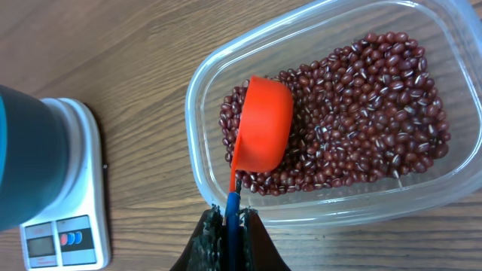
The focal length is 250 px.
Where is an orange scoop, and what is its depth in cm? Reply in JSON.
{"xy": [265, 124], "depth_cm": 14.1}
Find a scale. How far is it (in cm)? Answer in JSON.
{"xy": [64, 235], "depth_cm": 29.6}
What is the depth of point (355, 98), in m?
0.17
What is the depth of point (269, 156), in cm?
14.5
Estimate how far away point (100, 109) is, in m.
0.33
